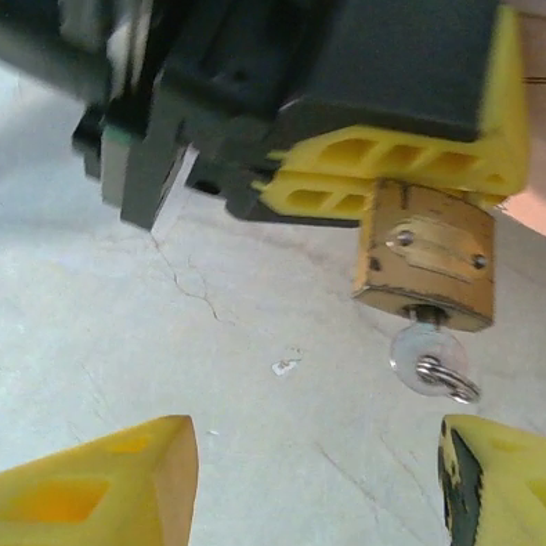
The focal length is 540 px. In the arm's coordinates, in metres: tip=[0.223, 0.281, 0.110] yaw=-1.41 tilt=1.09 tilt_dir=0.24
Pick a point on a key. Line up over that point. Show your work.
Key: at (431, 360)
Where the gripper would land: (366, 529)
Error right in the image ≈ 0.022 m
Error up in the image ≈ 0.018 m
Image right, in the arm's axes = (cos(yaw), sin(yaw)) = (cos(-1.41), sin(-1.41)) = (0.160, -0.987)
Image up, in the arm's axes = (-sin(yaw), cos(yaw)) = (0.987, 0.160)
Move = error right × image right + error up × image up = 0.022 × (0.160, -0.987) + 0.018 × (0.987, 0.160) = (0.021, -0.019) m
Target = tip + move = (0.223, 0.281) + (0.021, -0.019) = (0.244, 0.262) m
Length of the move = √(0.021² + (-0.019)²) = 0.028 m
Lined up to begin with (within 0.02 m)? 0.028 ≥ 0.02, so no
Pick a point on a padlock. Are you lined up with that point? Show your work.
Padlock: at (425, 268)
Where the gripper would land: (366, 529)
Error right in the image ≈ 0.023 m
Error up in the image ≈ 0.034 m
Image right, in the arm's axes = (cos(yaw), sin(yaw)) = (cos(-1.41), sin(-1.41)) = (0.160, -0.987)
Image up, in the arm's axes = (-sin(yaw), cos(yaw)) = (0.987, 0.160)
Move = error right × image right + error up × image up = 0.023 × (0.160, -0.987) + 0.034 × (0.987, 0.160) = (0.037, -0.017) m
Target = tip + move = (0.223, 0.281) + (0.037, -0.017) = (0.260, 0.264) m
Length of the move = √(0.037² + (-0.017)²) = 0.041 m
Lined up (within 0.02 m)? 0.041 ≥ 0.02, so no
